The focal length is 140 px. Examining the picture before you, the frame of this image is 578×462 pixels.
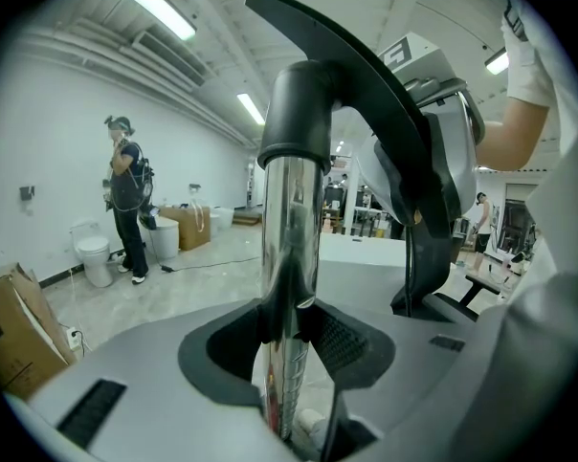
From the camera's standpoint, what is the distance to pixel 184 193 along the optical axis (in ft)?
8.140

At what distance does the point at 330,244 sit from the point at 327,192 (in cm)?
333.9

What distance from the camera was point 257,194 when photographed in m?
5.006

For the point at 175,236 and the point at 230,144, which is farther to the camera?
the point at 230,144

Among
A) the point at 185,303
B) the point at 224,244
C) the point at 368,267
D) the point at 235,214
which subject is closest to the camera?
the point at 368,267

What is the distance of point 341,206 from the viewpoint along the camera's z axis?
4149mm

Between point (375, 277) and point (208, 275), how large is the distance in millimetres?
1591

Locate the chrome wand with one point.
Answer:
(287, 273)

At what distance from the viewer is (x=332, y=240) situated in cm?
128.4

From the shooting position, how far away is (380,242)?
1.383m

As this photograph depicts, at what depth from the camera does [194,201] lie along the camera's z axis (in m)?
2.179

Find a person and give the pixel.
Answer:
[123,196]

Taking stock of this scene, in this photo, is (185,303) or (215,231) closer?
(185,303)

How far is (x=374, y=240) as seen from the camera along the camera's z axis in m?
1.444

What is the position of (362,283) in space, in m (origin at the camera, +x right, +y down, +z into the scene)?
(0.487, 0.351, 0.880)

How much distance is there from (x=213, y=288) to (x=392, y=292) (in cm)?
153.0

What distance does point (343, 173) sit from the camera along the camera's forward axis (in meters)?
4.297

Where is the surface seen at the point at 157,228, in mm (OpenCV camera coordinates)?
(-1679, -30, 1458)

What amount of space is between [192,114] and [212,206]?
2207 mm
